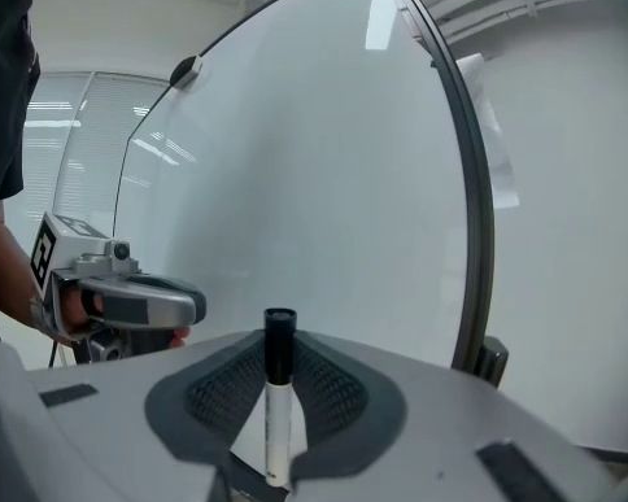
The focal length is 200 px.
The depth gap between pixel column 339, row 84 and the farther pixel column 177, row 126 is 175 mm.
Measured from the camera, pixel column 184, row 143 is 335 mm away.
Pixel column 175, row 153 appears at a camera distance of 353 mm.
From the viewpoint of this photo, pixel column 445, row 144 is 142 mm away.
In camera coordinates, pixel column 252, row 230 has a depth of 244 mm.
